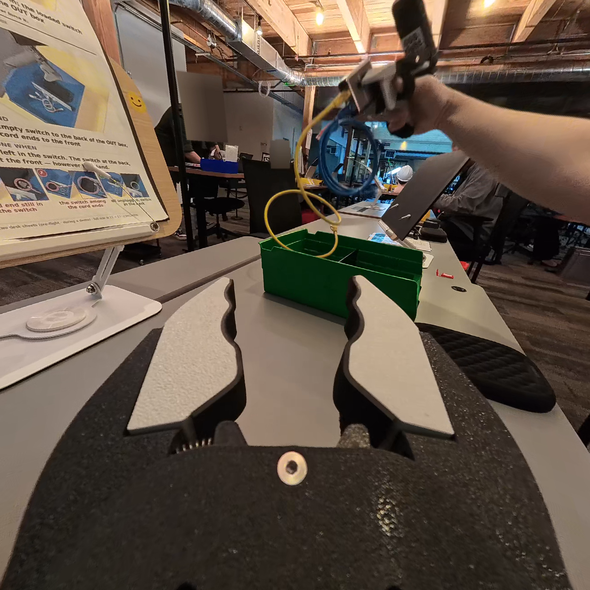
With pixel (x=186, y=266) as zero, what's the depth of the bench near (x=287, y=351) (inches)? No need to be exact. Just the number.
-10
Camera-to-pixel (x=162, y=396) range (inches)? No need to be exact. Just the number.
3
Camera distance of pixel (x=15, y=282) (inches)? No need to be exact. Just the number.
74
